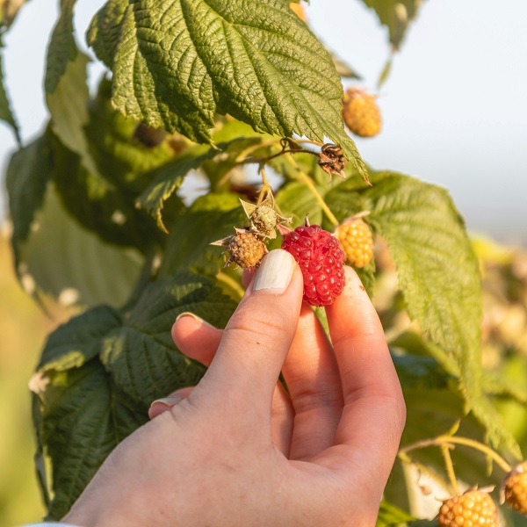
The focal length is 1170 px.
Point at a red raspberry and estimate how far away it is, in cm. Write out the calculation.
Pixel: (317, 263)
Opposite edges: (304, 227), (331, 303)
Size in the image = √((331 - 304)² + (303 - 227)²) = 81 px
Actual size ≈ 2.2 cm
Distance from the camera = focal length × actual size / size in the image = 1170 × 2.2 / 81 = 31.8 cm
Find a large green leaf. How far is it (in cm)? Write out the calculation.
Pixel: (113, 376)
Opposite edges: (39, 471), (196, 276)
Size in the image = √((196 - 39)² + (471 - 276)²) = 250 px
Actual size ≈ 8.0 cm
Distance from the camera = focal length × actual size / size in the image = 1170 × 8.0 / 250 = 37.4 cm
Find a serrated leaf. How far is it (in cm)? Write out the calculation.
Pixel: (431, 275)
Opposite edges: (384, 172), (516, 454)
Size in the image = √((516 - 384)² + (454 - 172)²) = 311 px
Actual size ≈ 10.1 cm
Distance from the camera = focal length × actual size / size in the image = 1170 × 10.1 / 311 = 38.0 cm
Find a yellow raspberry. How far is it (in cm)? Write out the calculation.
Pixel: (356, 241)
Opposite edges: (350, 218), (363, 266)
Size in the image = √((363 - 350)² + (266 - 218)²) = 50 px
Actual size ≈ 1.5 cm
Distance from the camera = focal length × actual size / size in the image = 1170 × 1.5 / 50 = 35.1 cm
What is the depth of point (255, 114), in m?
0.318
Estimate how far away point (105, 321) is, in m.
0.411
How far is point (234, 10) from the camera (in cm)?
33.5
